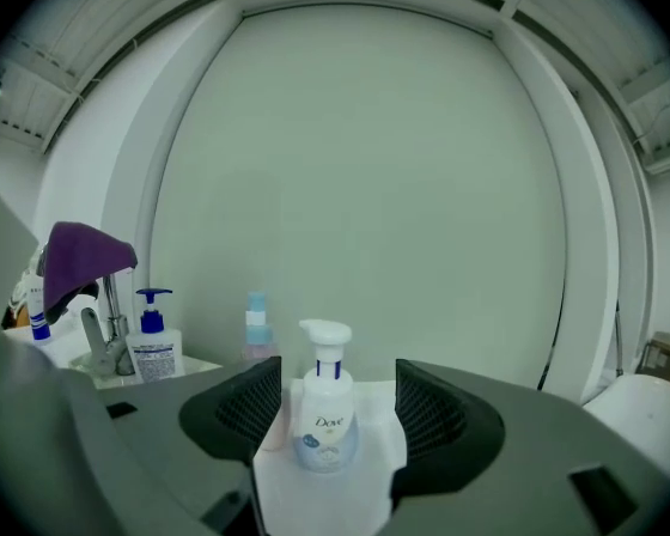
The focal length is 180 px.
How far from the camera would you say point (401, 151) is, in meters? Approximately 0.348 meters.
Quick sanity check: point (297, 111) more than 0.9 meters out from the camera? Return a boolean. false
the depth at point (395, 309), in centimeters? 35.3 centimeters from the camera.
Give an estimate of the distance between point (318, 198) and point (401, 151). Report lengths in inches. It comes to 8.4 inches.
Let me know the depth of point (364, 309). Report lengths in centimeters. Depth: 35.4 centimeters.
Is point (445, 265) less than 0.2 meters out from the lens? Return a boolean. false
